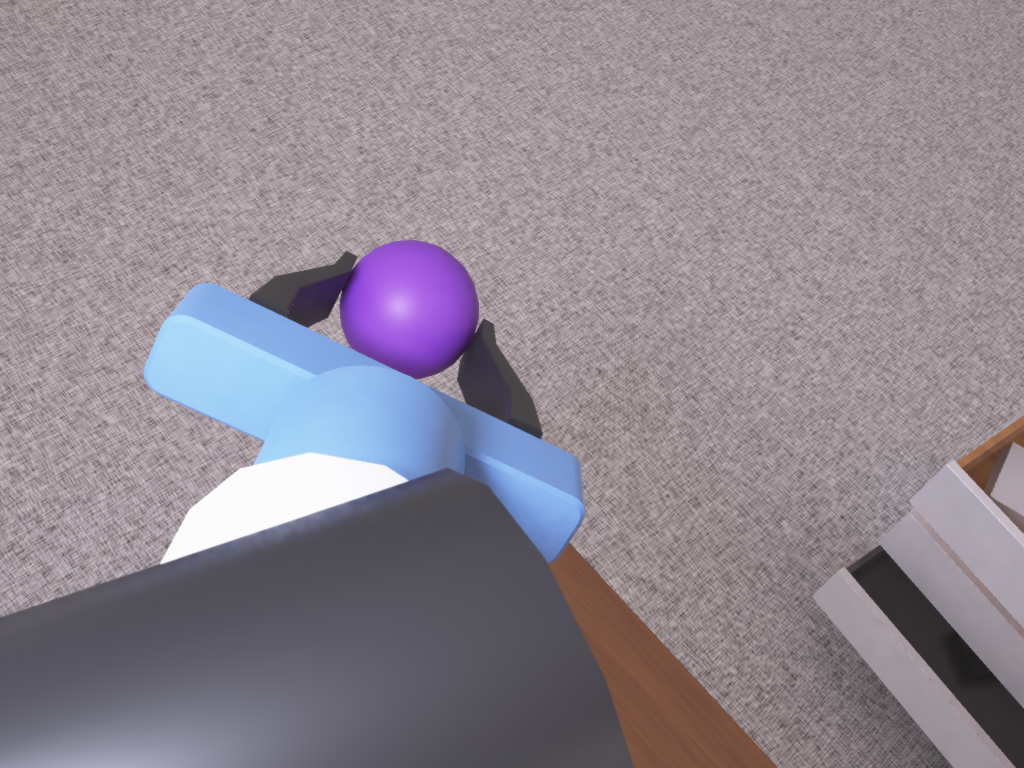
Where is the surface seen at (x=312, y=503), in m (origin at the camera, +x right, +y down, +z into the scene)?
(-0.043, 0.026, 0.233)

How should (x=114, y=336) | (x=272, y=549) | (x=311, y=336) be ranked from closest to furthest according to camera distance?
(x=272, y=549) < (x=311, y=336) < (x=114, y=336)

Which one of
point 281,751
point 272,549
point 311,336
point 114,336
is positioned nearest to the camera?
point 281,751

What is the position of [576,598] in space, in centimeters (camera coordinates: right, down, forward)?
(3.9, 13.0, 65.6)

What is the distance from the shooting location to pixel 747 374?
174.4cm

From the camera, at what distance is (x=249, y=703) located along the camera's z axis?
0.167m

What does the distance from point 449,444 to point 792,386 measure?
1512 mm

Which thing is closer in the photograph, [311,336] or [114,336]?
[311,336]

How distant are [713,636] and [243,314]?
4.132ft

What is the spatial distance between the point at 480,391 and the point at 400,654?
241mm

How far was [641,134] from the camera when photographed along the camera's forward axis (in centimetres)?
201.2

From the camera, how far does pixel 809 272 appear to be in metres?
1.890

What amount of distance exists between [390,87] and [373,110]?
7.0cm

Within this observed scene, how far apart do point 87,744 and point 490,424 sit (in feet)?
0.682

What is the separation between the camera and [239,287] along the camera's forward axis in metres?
1.672

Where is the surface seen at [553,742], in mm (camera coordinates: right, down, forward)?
(7, 58, 174)

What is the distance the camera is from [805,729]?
1.433 meters

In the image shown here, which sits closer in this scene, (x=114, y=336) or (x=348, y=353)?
(x=348, y=353)

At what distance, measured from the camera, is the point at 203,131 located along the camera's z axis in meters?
1.836

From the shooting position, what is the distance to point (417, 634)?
177mm

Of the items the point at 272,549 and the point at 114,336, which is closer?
the point at 272,549

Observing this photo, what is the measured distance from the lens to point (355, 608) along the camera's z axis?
0.180 meters

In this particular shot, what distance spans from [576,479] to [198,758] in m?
0.206
